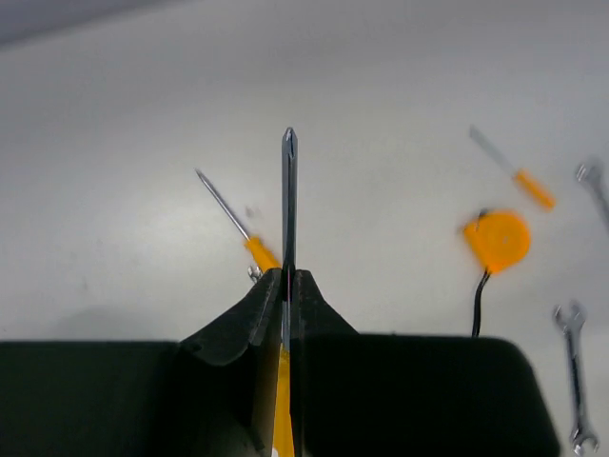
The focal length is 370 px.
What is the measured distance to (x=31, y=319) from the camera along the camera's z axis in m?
0.388

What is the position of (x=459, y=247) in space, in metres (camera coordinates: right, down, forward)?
(0.167, 0.013, 0.390)

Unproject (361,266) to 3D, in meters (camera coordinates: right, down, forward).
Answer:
(0.063, 0.033, 0.390)

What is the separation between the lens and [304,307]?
10.0cm

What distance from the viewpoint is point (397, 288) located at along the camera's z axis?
38.8 centimetres

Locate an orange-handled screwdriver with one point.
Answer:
(289, 190)

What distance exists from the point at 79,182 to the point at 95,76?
0.120 metres

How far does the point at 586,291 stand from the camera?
1.263 feet

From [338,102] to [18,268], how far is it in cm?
38.7

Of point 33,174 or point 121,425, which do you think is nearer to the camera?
point 121,425

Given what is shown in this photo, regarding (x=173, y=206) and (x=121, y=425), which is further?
(x=173, y=206)

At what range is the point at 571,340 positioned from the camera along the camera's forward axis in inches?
14.98

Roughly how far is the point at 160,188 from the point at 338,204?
0.191m

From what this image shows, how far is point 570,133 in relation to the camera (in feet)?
1.308

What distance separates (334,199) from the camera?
0.395 m

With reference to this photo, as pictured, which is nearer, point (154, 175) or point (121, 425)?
point (121, 425)

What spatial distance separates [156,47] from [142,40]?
18 millimetres

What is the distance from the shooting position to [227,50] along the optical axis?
1.346 feet
